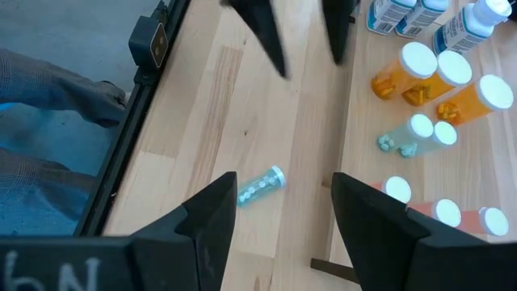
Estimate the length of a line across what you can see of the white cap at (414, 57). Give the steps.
Real size ~ 4.4 cm
Endpoints: (402, 49), (434, 71)
Size in pixels = sqrt((434 - 402)**2 + (71 - 49)**2) = 39 px
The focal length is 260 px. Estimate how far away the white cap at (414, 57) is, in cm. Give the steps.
Distance from the camera = focal length * real size / size in pixels = 260 * 4.4 / 39 = 29.3 cm
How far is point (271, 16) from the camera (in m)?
0.19
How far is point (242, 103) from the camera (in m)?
0.36
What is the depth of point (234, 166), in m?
0.33
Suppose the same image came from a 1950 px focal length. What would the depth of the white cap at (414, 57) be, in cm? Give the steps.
Distance from the camera = focal length * real size / size in pixels = 1950 * 4.4 / 39 = 220.0 cm
